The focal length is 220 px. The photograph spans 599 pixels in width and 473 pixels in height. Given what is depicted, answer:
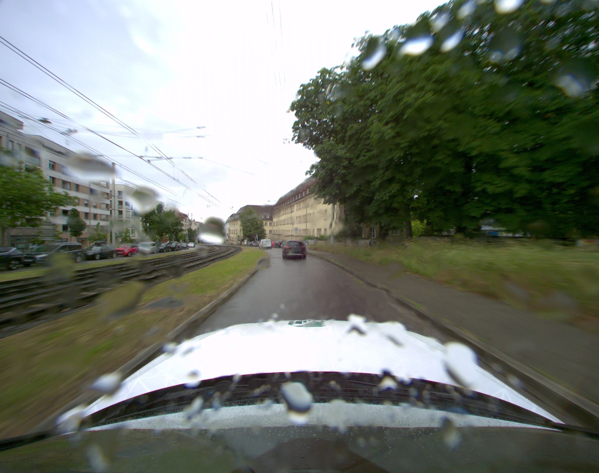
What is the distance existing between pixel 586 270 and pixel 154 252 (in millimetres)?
41007

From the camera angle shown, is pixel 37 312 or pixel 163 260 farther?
pixel 163 260

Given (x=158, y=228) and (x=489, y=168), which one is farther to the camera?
(x=158, y=228)

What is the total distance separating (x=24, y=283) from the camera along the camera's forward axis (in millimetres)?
9253

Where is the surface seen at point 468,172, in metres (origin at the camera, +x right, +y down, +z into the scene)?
(8.72, -3.28, 11.88)

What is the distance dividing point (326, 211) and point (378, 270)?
38894 mm

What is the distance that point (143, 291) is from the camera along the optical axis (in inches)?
253

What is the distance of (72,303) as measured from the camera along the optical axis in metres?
5.60

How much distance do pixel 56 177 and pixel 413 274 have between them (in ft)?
207

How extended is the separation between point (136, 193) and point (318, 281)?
9107 centimetres

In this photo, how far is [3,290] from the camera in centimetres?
799

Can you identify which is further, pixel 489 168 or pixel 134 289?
pixel 489 168

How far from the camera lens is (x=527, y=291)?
170 inches

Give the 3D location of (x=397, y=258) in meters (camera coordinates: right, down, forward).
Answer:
(4.72, 1.14, 11.32)

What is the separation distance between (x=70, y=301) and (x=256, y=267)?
6575mm

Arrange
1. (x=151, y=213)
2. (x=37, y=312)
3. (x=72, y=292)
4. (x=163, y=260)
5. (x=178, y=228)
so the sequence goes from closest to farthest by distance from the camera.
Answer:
(x=37, y=312)
(x=72, y=292)
(x=163, y=260)
(x=151, y=213)
(x=178, y=228)

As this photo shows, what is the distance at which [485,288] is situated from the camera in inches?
202

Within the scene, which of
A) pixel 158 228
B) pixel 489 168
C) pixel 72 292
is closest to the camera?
pixel 72 292

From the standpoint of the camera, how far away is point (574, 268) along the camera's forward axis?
14.3 ft

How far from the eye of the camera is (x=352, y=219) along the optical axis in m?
20.1

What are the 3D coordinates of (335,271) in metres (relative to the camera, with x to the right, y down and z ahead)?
(1.46, 1.64, 10.18)

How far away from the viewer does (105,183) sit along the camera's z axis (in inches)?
2337

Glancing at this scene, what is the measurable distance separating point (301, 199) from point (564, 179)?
55637 mm
